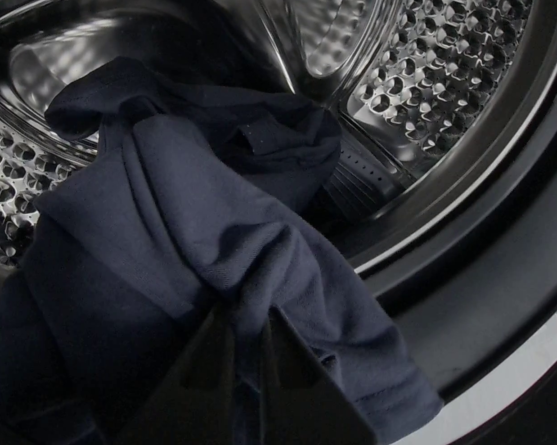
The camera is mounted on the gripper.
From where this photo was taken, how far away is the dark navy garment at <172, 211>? The dark navy garment at <172, 211> sits about 8.2 cm away.
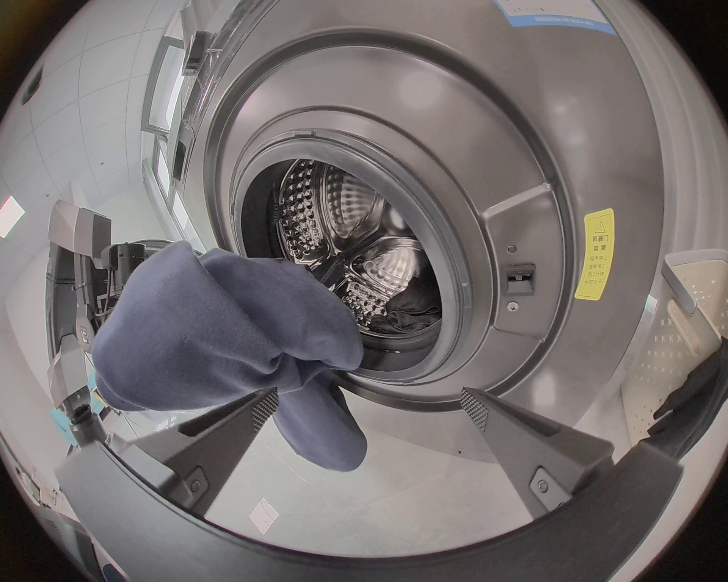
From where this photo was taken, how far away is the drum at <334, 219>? The drum at <334, 219> sits about 53.8 cm away.
